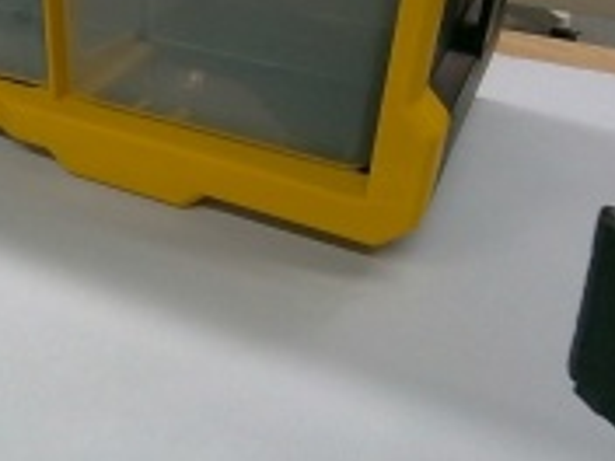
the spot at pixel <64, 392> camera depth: 0.19 m
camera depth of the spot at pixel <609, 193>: 0.30 m
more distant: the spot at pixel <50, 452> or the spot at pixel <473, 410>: the spot at pixel <473, 410>
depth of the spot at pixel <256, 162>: 0.25 m
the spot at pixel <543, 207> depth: 0.29 m
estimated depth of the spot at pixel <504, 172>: 0.31 m
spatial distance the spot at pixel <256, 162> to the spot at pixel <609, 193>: 0.14 m
